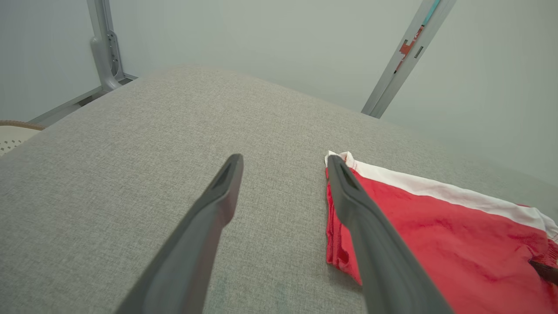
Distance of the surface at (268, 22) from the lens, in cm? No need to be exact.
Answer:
Around 66 cm.
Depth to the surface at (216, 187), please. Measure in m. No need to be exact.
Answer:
About 0.08 m.
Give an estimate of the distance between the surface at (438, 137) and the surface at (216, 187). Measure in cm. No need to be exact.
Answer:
Somewhere around 90 cm.
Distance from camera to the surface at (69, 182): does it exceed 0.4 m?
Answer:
No
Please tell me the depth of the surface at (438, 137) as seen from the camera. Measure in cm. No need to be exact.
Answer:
75 cm, roughly.
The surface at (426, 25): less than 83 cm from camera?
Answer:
Yes
